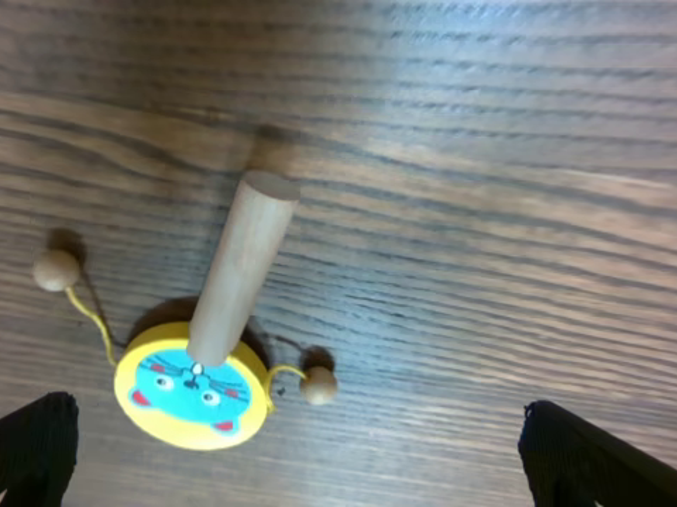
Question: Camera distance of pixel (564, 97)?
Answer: 0.117 metres

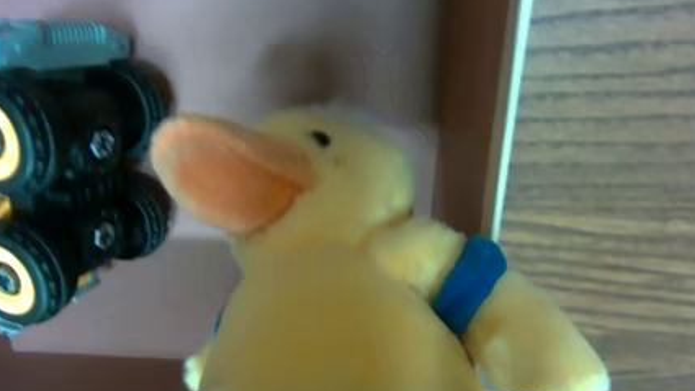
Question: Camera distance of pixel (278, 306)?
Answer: 0.102 metres

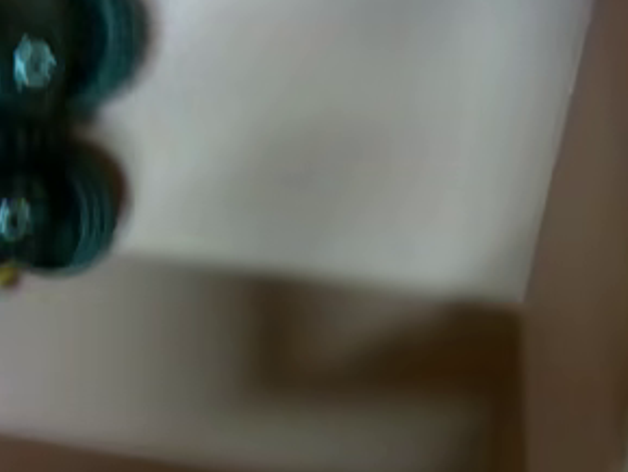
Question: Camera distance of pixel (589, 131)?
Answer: 0.146 metres

